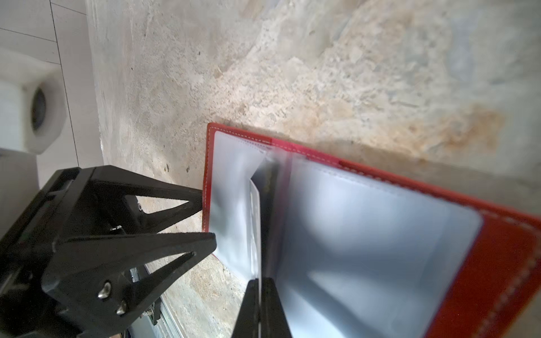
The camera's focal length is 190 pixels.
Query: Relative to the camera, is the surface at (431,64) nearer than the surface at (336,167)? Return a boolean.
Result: True
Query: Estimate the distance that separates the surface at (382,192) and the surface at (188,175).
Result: Just about 0.165 m.
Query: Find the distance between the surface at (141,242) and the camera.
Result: 0.109 m or so.
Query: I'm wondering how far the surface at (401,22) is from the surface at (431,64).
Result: Best guess: 0.017 m.
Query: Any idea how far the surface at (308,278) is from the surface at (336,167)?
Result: About 0.059 m, straight-line.
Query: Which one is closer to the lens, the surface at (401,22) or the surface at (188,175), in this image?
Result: The closer one is the surface at (401,22).
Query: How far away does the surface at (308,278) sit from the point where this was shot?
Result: Roughly 0.105 m.
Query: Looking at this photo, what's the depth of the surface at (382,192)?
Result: Depth: 0.075 m.
